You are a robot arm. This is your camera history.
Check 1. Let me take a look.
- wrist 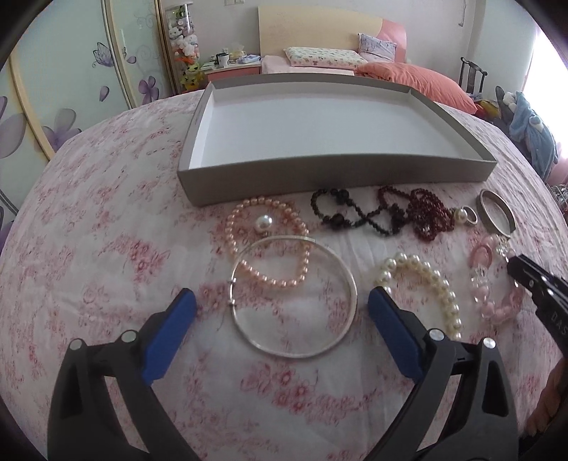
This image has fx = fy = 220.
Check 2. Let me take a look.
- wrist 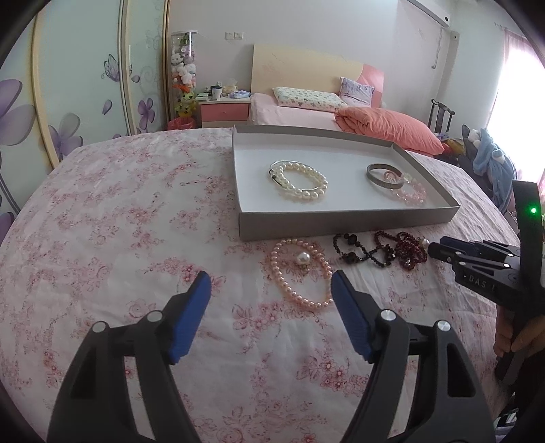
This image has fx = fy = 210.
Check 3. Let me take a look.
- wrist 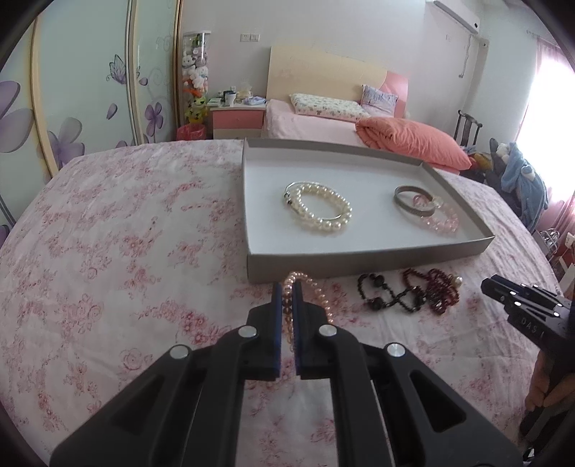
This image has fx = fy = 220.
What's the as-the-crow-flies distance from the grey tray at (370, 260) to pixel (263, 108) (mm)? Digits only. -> 1802
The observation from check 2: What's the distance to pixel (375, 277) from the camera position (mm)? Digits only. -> 170
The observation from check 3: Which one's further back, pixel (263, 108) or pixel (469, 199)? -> pixel (263, 108)
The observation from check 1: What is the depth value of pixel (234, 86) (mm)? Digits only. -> 244
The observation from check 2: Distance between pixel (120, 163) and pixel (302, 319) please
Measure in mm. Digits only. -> 341
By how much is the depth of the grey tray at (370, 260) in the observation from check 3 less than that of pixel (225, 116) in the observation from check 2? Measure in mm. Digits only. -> 1514
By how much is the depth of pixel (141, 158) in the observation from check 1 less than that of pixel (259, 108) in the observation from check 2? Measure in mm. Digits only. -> 1267
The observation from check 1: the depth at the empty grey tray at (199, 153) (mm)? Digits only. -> 173
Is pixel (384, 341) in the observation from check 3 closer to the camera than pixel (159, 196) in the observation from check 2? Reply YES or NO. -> YES.
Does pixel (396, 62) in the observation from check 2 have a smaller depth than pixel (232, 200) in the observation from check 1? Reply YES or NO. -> NO.
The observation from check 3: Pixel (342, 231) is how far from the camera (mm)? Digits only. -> 217
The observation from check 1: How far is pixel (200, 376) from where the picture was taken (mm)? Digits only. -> 88
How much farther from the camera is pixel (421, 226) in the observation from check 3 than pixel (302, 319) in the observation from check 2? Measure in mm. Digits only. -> 102
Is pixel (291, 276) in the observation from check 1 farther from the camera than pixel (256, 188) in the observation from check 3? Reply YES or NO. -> NO.
